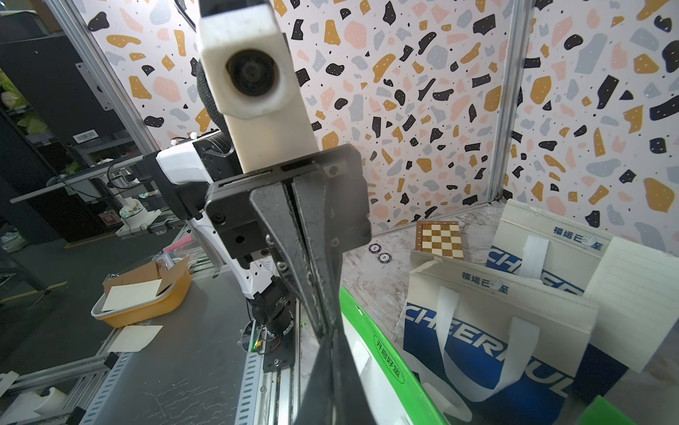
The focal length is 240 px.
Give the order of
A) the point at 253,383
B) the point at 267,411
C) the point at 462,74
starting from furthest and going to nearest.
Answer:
the point at 462,74, the point at 253,383, the point at 267,411

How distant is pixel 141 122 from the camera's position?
622 millimetres

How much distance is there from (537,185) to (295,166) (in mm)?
820

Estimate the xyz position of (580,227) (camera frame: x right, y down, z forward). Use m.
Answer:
(0.332, 0.021, 0.320)

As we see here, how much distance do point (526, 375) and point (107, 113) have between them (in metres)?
1.07

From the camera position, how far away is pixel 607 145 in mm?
501

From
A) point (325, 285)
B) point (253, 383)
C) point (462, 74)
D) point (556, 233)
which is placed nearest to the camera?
point (325, 285)

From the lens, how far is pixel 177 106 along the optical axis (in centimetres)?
62.2

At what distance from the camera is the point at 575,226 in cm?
32.3

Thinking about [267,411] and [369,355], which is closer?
[369,355]

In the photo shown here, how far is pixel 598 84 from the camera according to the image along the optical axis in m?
0.49

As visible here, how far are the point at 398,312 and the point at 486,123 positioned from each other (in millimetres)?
603

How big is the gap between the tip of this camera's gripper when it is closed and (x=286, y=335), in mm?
544

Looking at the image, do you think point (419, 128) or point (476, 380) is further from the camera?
point (419, 128)

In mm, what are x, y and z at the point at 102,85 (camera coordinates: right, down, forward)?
(-540, -271, 552)

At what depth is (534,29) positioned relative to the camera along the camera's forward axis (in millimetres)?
591

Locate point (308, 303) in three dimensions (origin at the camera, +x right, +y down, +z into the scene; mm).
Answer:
(-11, 35, 97)

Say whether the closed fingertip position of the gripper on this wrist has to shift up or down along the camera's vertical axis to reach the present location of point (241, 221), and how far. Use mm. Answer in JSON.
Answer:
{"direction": "up", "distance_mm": 45}

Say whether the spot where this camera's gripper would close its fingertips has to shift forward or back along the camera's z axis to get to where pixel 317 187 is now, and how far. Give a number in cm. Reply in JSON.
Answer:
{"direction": "forward", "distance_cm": 3.4}

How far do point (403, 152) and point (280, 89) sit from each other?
0.71m

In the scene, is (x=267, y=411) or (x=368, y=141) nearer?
(x=267, y=411)

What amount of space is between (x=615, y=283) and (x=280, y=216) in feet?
1.38

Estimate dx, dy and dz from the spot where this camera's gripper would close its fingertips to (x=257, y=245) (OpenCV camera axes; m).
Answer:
(-0.052, -0.029, 0.062)

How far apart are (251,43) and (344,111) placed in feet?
2.09

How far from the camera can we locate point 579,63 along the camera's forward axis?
51.6 centimetres

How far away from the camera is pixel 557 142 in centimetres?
60.4

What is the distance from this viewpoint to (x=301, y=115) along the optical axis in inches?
5.40
